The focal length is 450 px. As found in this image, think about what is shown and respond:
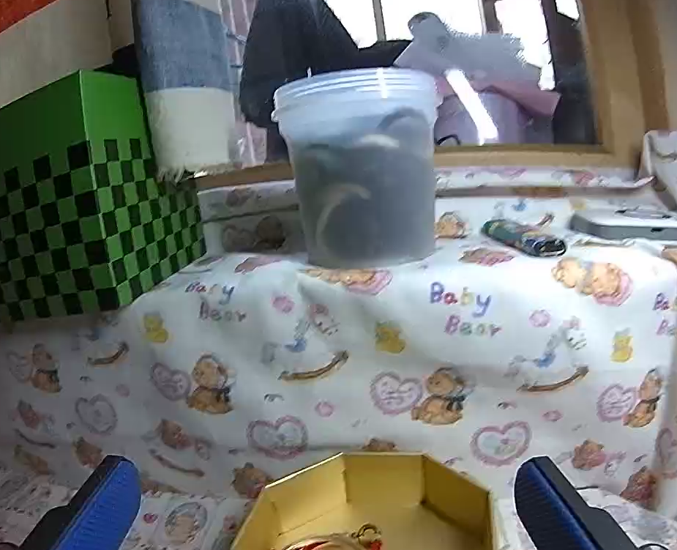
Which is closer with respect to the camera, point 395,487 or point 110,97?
point 110,97

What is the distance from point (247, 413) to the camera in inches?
9.71

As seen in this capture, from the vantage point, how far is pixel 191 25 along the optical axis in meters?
0.246

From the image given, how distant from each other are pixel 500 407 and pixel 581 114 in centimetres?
31.3

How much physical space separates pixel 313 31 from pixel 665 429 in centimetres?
49.0

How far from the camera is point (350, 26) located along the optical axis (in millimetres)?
434

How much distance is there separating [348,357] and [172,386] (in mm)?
107

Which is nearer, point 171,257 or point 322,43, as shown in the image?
point 171,257

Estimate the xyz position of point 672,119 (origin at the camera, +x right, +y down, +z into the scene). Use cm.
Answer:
(27.3, -13.8, 28.0)

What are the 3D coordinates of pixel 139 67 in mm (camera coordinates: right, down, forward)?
(-119, -131, 236)

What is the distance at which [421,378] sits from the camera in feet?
0.766

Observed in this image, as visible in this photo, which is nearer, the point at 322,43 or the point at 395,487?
the point at 395,487

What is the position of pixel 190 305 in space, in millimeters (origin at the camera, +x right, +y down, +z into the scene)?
(-81, 16, 238)

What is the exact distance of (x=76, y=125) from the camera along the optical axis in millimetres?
194

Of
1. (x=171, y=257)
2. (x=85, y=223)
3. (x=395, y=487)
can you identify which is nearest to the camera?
(x=85, y=223)

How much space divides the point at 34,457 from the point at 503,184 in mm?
430

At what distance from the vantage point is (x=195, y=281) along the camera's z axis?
25.0cm

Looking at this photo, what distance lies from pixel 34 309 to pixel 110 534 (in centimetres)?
20.7

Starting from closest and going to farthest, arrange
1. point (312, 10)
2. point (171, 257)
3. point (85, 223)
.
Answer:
point (85, 223)
point (171, 257)
point (312, 10)

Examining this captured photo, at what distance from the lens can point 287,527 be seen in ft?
0.742

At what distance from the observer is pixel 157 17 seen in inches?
8.76

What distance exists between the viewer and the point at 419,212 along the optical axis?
9.53 inches

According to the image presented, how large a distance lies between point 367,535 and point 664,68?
1.359 feet
